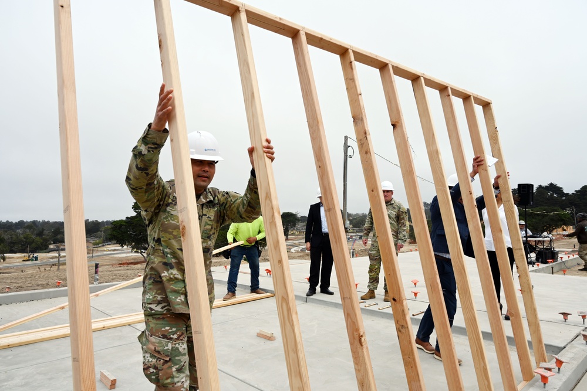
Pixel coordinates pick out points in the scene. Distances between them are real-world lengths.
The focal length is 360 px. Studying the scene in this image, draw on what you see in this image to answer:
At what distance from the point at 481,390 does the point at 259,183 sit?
2.28 metres

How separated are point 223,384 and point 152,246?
1.71 metres

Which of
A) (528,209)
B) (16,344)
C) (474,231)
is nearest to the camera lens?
(474,231)

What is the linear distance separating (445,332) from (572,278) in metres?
7.76

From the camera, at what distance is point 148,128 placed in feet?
6.27

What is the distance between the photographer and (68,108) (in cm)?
148

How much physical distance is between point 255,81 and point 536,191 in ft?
238

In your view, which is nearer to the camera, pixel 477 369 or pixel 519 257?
pixel 477 369

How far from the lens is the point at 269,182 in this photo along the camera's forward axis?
187 cm

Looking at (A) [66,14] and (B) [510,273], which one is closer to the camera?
(A) [66,14]

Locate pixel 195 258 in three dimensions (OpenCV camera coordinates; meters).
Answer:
(-0.42, 0.27, 1.54)

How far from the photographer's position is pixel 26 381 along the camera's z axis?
339cm

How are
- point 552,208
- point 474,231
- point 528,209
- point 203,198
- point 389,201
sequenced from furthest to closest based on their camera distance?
1. point 552,208
2. point 528,209
3. point 389,201
4. point 474,231
5. point 203,198

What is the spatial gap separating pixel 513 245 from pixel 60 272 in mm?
16706

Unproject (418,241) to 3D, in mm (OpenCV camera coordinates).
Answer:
(892, 327, 2566)

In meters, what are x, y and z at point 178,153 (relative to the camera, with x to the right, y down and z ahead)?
(-0.51, -0.19, 1.60)

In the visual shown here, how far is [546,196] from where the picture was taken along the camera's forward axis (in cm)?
5847

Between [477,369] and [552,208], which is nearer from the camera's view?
[477,369]

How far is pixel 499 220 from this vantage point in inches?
125

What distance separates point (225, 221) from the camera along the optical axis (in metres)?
2.74

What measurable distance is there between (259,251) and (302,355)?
5334 mm

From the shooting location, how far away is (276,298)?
5.99 ft

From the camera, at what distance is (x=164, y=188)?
231 cm
